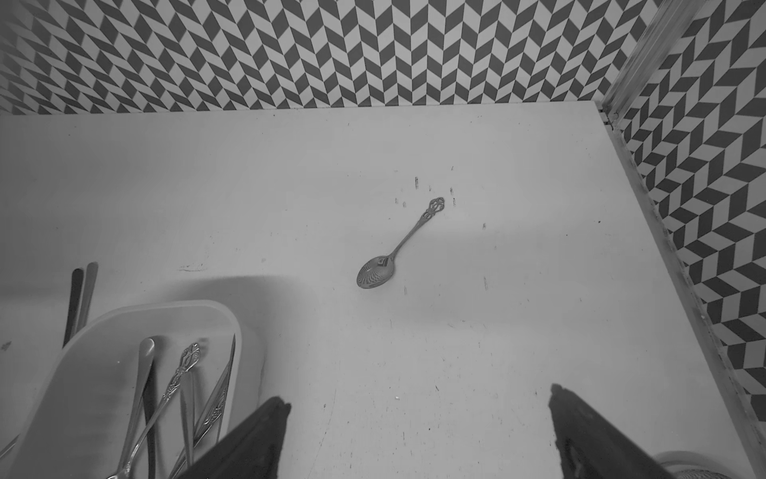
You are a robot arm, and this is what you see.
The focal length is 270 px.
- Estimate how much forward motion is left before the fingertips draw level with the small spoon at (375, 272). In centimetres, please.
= 21.9
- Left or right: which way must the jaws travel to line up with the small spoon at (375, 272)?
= left
